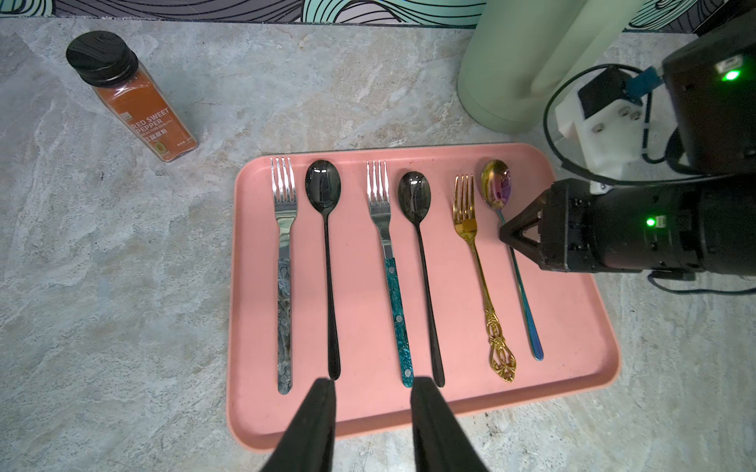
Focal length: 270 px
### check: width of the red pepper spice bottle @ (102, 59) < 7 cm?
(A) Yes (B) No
A

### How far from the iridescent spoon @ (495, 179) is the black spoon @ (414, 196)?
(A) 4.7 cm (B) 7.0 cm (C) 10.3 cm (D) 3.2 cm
C

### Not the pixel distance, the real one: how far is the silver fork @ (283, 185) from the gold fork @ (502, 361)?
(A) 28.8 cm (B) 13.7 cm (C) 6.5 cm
A

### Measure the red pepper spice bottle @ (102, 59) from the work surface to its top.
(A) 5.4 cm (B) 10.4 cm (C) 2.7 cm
B

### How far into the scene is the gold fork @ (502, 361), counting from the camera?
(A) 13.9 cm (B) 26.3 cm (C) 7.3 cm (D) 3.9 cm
B

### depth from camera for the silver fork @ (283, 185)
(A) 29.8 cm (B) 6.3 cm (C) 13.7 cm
A

